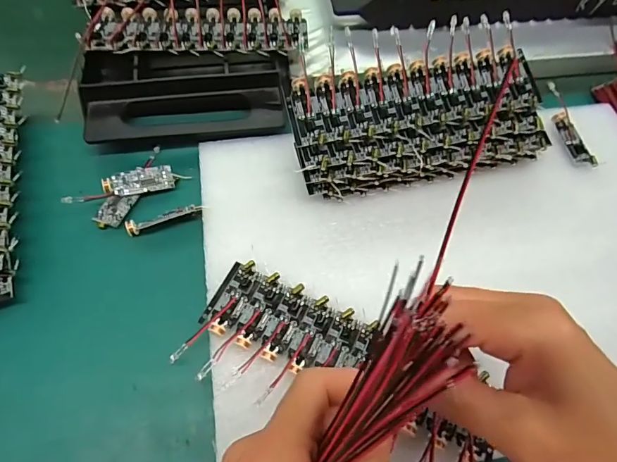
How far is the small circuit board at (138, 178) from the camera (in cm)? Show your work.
Endpoints: (101, 186), (175, 175)
True span: about 4.9 cm
Apparent span = sqrt((175 - 101)^2 + (186 - 175)^2) = 75 px
Focal length: about 420 px
Depth = focal length * true span / apparent span = 420 * 4.9 / 75 = 27.4 cm
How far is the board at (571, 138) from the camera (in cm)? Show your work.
Endpoints: (559, 111), (594, 167)
True span: about 4.7 cm
Apparent span = sqrt((594 - 559)^2 + (167 - 111)^2) = 66 px
Depth = focal length * true span / apparent span = 420 * 4.7 / 66 = 29.9 cm
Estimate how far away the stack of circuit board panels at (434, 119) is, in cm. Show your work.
Endpoints: (295, 146), (540, 100)
True span: about 16.4 cm
Apparent span = sqrt((540 - 295)^2 + (146 - 100)^2) = 249 px
Depth = focal length * true span / apparent span = 420 * 16.4 / 249 = 27.7 cm
